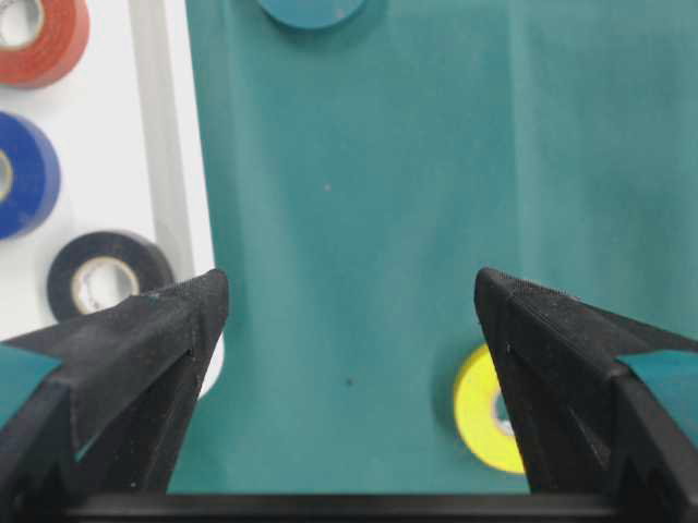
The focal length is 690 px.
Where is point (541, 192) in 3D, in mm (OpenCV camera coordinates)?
(117, -37, 396)

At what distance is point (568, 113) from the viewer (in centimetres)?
39.2

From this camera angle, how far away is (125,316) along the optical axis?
123 millimetres

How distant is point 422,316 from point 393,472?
3.75 inches

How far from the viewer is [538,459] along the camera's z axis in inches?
4.98

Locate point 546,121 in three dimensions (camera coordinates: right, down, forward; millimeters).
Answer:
(119, -77, 393)

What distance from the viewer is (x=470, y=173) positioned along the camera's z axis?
0.397 metres

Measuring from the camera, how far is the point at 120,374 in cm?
10.7

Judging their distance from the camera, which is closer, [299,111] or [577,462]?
[577,462]

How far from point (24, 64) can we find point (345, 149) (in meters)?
0.183

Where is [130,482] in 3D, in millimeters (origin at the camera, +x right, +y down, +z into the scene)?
(-37, 40, 123)

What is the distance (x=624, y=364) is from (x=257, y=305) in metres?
0.320

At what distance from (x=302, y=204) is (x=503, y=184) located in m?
0.116

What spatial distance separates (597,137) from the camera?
39.3cm

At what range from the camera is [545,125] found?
0.393 m

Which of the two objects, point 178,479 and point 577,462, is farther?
point 178,479

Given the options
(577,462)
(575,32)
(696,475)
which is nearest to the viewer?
(696,475)

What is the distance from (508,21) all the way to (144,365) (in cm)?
33.7

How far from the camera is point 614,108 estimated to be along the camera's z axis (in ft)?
1.282

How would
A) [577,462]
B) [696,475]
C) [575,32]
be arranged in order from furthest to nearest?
[575,32]
[577,462]
[696,475]

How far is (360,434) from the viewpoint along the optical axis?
1.348ft

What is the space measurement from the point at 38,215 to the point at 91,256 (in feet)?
0.126

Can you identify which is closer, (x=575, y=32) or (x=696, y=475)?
(x=696, y=475)
